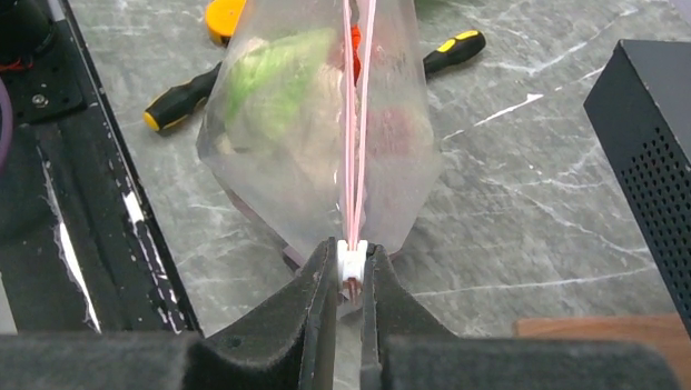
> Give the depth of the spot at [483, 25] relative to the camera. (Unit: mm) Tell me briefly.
The camera depth at the spot at [483, 25] is 577 millimetres.
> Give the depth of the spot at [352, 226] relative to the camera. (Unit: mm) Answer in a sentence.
Measured from the camera, the spot at [352, 226] is 145 millimetres away.
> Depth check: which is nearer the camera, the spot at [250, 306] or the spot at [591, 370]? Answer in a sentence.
Out of the spot at [250, 306] and the spot at [591, 370], closest to the camera is the spot at [591, 370].
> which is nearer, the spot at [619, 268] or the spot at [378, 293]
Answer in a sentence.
From the camera's viewpoint, the closer of the spot at [619, 268] and the spot at [378, 293] is the spot at [378, 293].
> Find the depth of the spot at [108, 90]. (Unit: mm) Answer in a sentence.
Looking through the camera, the spot at [108, 90] is about 493 millimetres away.
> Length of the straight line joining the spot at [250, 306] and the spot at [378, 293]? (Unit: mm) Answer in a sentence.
The spot at [250, 306] and the spot at [378, 293] sit about 343 millimetres from each other.
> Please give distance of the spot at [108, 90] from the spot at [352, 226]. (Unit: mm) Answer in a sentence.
The estimated distance from the spot at [352, 226] to the spot at [108, 90] is 437 millimetres.
